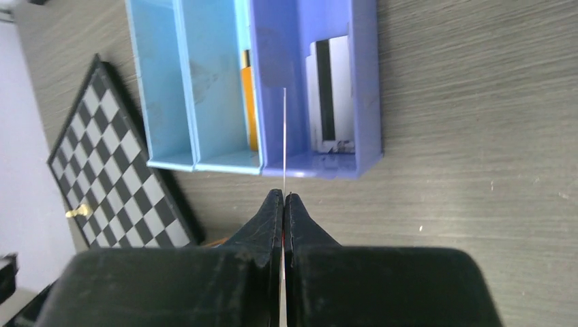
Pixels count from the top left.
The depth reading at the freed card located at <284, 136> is 244 mm.
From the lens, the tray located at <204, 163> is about 261 mm away.
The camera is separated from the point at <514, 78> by 195 mm.
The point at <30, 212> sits 642 mm from the camera.
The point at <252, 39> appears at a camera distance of 211 mm.
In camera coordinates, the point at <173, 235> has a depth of 403 mm.
